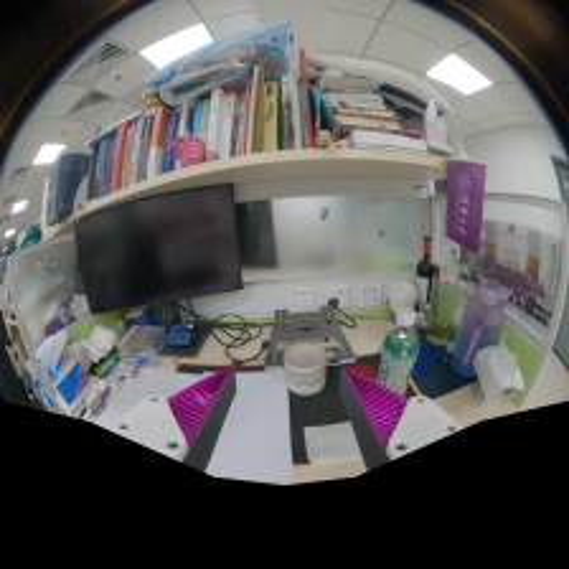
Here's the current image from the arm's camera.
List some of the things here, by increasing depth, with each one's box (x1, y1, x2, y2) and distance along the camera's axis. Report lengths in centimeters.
1. clear plastic bottle: [378, 307, 419, 396], 27.6 cm
2. white paper sheet: [305, 422, 363, 465], 29.5 cm
3. white paper sheet: [206, 368, 292, 483], 30.9 cm
4. book: [218, 86, 236, 160], 38.0 cm
5. book: [206, 89, 224, 157], 38.0 cm
6. book: [147, 107, 168, 178], 38.2 cm
7. pink cup: [173, 137, 206, 168], 38.7 cm
8. book: [262, 81, 279, 152], 42.2 cm
9. white paper sheet: [97, 368, 203, 427], 45.8 cm
10. black computer monitor: [76, 185, 244, 312], 58.1 cm
11. dark wine bottle: [417, 236, 434, 310], 60.4 cm

